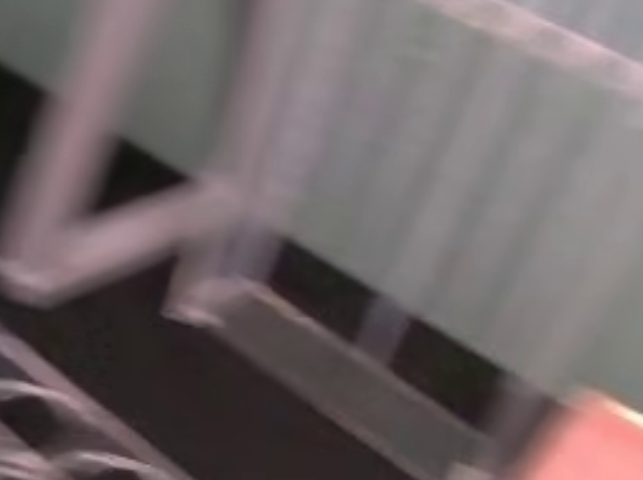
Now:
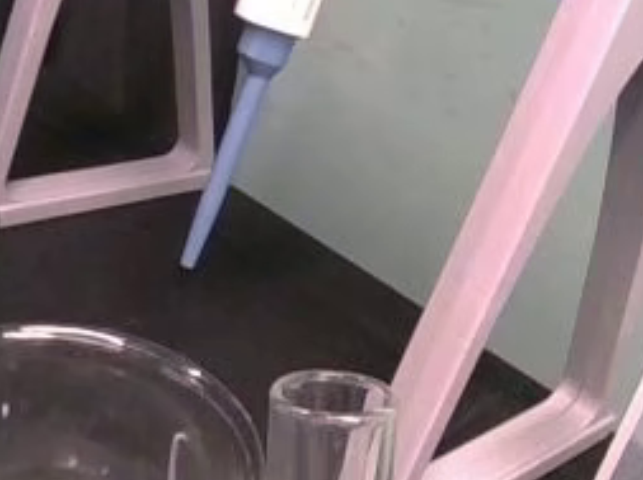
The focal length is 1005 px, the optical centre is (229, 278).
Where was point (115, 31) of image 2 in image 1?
out of view
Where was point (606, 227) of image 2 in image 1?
[229, 25]
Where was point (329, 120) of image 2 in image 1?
out of view
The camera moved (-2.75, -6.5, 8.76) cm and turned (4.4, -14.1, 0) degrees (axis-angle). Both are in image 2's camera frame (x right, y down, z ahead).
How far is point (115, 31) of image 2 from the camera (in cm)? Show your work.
In image 1: out of view, so can't triangulate
Depth: about 96.9 cm
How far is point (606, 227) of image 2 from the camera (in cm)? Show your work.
In image 1: (229, 25)
Lens distortion: small
With the camera's turn undone = (229, 25) rotated by (-4.4, 14.1, 0) degrees = (479, 100)
Parallax in x = 479 - 606 = -127 px
Pixels from centre = 479 - 229 = 250 px
Depth = (focal length * move right - pixels from centre * move ahead) / parallax = (1005 * (-2.75) - 250 * 8.76) / (-127) = (-2763.75 - 2190) / (-127) = -4953.75 / (-127) = 39.0 cm
